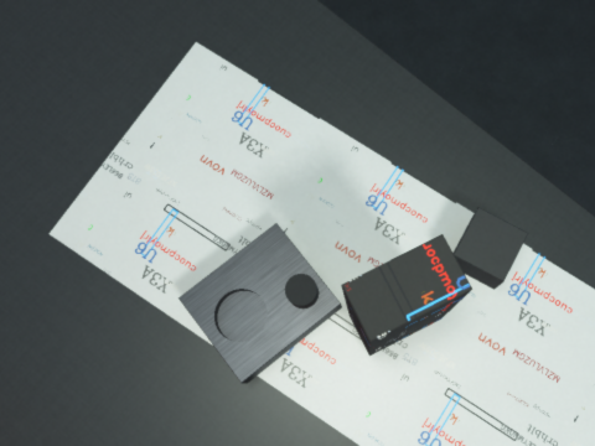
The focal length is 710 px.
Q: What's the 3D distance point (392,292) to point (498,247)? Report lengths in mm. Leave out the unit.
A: 197
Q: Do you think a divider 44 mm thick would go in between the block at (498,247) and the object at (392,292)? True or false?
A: False.
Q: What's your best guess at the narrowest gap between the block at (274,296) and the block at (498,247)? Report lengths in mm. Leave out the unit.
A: 106
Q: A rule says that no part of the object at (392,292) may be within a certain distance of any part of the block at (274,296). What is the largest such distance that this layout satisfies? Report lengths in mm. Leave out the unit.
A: 10
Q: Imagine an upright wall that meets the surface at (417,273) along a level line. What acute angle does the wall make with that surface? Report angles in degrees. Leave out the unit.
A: 90
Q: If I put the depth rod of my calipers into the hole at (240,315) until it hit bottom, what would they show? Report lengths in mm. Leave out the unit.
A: 14
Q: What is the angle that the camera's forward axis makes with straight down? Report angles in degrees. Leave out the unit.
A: 14
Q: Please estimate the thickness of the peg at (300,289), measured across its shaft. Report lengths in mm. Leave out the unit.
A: 28
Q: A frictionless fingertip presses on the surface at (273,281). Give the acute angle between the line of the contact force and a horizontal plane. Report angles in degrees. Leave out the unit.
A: 90
